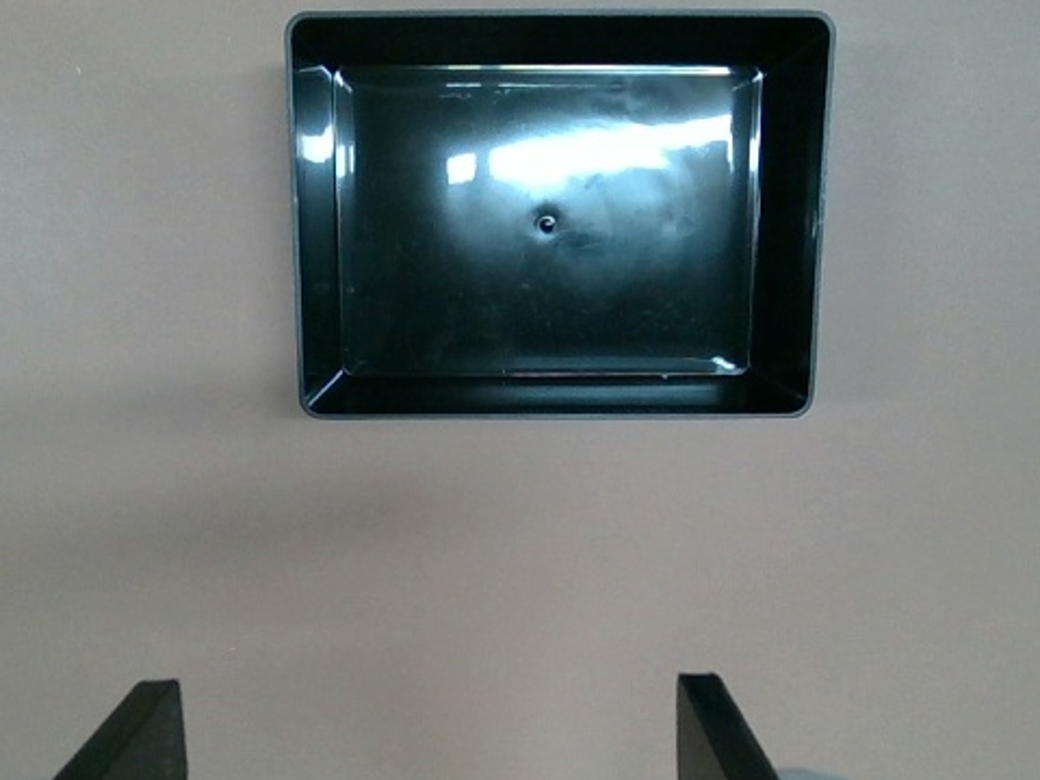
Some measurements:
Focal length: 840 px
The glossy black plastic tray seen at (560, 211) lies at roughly 59.6 cm from the camera.
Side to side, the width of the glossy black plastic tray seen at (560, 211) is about 33.0 cm.
